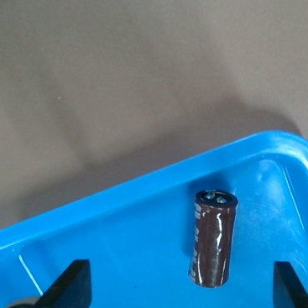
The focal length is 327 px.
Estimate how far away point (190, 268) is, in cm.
22.9
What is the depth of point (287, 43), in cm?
20.8
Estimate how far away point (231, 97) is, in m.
0.219
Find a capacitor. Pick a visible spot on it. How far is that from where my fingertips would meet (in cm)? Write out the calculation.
Where the fingertips would meet: pixel (182, 280), depth ≈ 16.4 cm
Capacitor: pixel (213, 237), depth ≈ 21.2 cm
Ahead = object depth - fingertip depth = 21.2 - 16.4 = 4.8 cm
Right of the fingertips ≈ 1.8 cm
Down from the fingertips ≈ -1.0 cm
Distance = √(ahead² + right² + down²) = √(4.8² + 1.8² + (-1.0)²) = 5.2 cm
